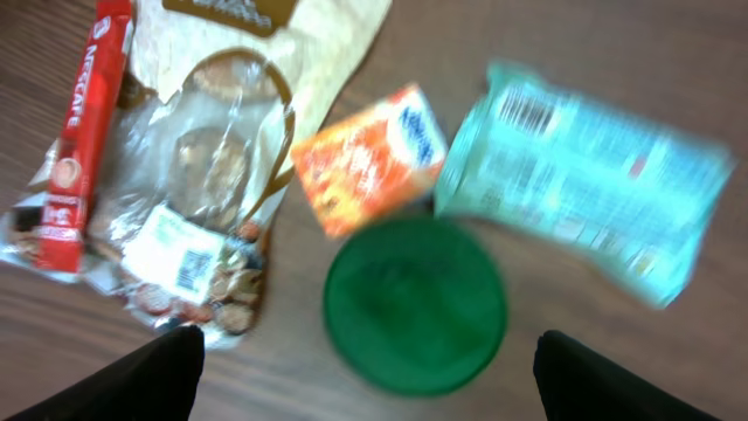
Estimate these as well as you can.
On a mirror-reversed display of this view, which side of the small orange packet located at column 369, row 163 would the teal packet located at column 565, row 168 show up on, right or left?
left
To tow the barcode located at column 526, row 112 closer to the centre of the photo, which side of it should the rope be tied to, left or right?
left
If you edit the photo so the barcode and the small orange packet located at column 369, row 163 trade places, would the barcode then be on the left or right of the small orange packet located at column 369, row 163?
left
